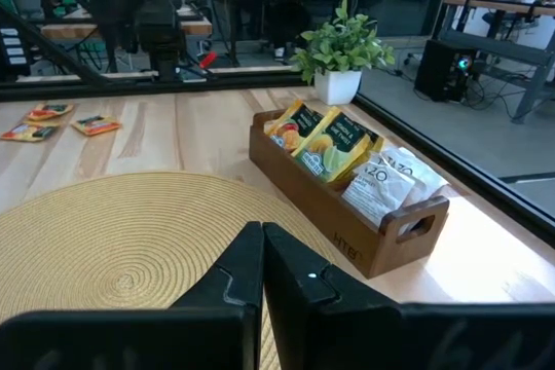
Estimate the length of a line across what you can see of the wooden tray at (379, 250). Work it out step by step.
Actual span ~ 24.9 cm
Edges: (249, 152), (431, 251)
Apparent span = sqrt((431 - 249)**2 + (251 - 152)**2) = 207 px
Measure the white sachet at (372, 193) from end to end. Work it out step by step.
Actual span ~ 4.8 cm
Edges: (359, 211), (393, 168)
Apparent span = sqrt((393 - 359)**2 + (211 - 168)**2) = 55 px
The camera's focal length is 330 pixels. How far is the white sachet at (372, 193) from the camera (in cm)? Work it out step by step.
Depth = focal length * actual span / apparent span = 330 * 4.8 / 55 = 28.8 cm
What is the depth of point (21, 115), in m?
0.611
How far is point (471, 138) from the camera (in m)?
2.586
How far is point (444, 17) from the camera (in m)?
3.400
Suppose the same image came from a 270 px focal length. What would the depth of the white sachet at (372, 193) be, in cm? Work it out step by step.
Depth = focal length * actual span / apparent span = 270 * 4.8 / 55 = 23.6 cm
